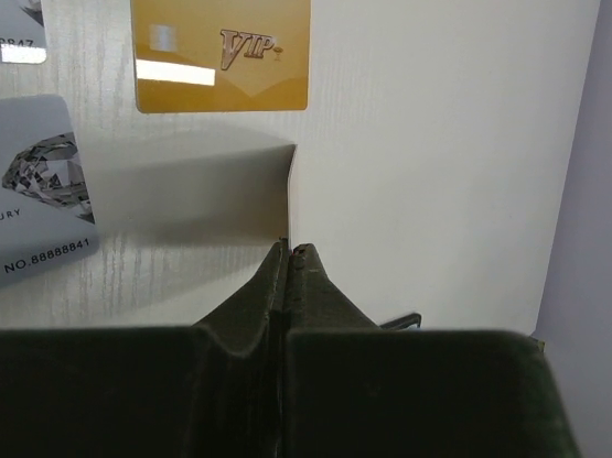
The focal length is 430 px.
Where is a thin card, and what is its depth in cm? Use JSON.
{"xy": [25, 205], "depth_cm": 12.9}
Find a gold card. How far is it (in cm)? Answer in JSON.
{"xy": [222, 34], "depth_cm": 16.8}
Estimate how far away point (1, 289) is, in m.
0.129
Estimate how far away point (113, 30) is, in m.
0.138
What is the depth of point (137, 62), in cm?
14.5
